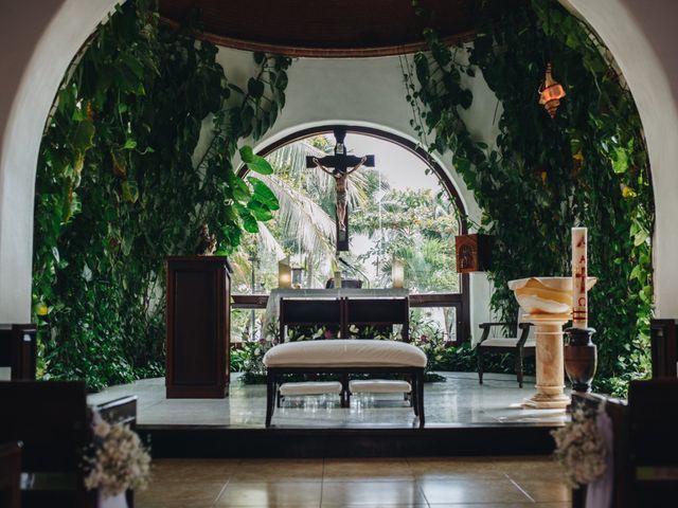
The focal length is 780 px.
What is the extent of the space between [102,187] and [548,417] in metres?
4.14

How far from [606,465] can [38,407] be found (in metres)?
1.79

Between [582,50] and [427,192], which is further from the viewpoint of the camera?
[427,192]

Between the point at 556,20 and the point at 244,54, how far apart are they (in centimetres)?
455

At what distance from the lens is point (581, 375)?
457cm

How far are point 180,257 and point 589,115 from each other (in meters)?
3.49

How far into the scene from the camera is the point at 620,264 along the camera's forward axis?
20.8 ft

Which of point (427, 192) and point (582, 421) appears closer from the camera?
point (582, 421)

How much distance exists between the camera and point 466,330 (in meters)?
9.40

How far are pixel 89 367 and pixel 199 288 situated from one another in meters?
1.28

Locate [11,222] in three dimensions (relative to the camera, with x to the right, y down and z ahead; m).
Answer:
(-1.61, -0.15, 3.82)

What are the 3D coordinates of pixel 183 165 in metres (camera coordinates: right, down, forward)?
(-1.67, -0.95, 8.35)

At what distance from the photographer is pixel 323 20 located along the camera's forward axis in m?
9.34

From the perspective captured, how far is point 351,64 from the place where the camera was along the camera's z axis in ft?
31.3

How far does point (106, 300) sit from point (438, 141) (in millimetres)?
4155

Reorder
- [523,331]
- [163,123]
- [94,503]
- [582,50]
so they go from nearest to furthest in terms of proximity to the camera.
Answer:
[94,503], [582,50], [523,331], [163,123]

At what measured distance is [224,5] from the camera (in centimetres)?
891

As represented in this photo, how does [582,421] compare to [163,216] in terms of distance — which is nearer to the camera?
[582,421]

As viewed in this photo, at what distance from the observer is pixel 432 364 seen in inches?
340

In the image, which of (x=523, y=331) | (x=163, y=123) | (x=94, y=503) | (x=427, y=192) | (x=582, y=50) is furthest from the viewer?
(x=427, y=192)

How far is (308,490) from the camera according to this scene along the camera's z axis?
3713 mm

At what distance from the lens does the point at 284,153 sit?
539 inches

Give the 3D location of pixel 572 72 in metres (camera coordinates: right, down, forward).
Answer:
(1.83, -1.43, 6.11)
